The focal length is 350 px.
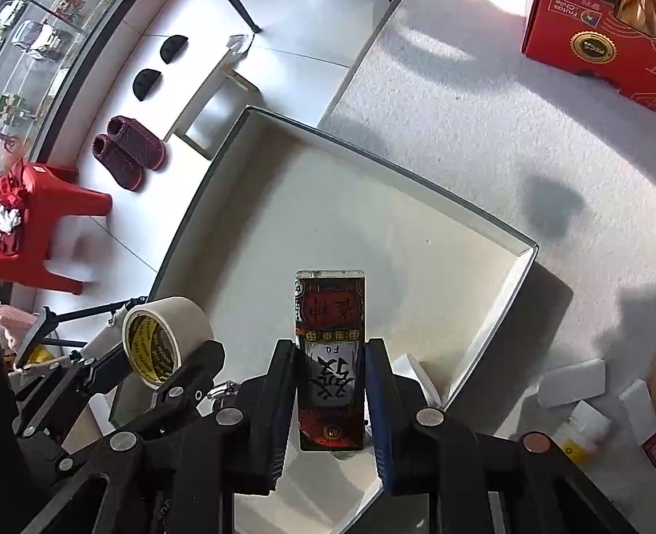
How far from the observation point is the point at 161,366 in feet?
0.601

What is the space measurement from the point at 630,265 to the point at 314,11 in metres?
1.038

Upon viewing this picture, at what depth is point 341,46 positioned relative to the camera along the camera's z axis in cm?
81.0

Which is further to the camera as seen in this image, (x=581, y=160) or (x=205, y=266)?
(x=205, y=266)

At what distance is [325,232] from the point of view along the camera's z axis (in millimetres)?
231

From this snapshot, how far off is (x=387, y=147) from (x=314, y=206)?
0.211ft

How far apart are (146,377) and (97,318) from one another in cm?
109.7

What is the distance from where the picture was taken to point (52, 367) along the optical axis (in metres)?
0.153

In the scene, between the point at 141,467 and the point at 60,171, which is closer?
the point at 141,467

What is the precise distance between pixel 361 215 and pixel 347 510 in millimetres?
216

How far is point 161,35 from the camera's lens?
1033 mm

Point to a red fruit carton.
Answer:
(642, 40)

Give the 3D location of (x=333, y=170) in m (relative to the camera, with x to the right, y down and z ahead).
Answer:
(0.004, -0.065, 0.233)

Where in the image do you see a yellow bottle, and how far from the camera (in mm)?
(579,439), 178 mm

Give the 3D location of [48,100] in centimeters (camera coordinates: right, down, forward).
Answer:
(-118.2, -69.2, 101.1)

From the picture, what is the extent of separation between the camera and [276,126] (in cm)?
23.5

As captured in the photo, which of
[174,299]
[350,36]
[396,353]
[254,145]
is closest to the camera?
[174,299]

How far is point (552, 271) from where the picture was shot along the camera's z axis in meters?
0.194

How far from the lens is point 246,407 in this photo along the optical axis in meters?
0.086
